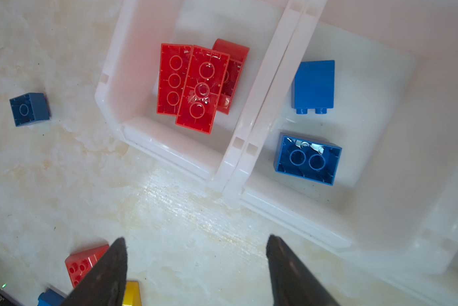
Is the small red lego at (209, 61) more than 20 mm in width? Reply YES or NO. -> YES
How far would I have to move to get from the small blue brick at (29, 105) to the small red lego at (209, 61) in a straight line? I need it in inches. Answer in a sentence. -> The estimated distance from the small red lego at (209, 61) to the small blue brick at (29, 105) is 8.9 in.
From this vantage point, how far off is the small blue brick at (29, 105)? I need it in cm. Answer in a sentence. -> The camera is separated from the small blue brick at (29, 105) by 26.3 cm.
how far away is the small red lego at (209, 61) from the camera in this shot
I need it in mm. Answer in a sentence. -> Measured from the camera, the small red lego at (209, 61) is 185 mm away.
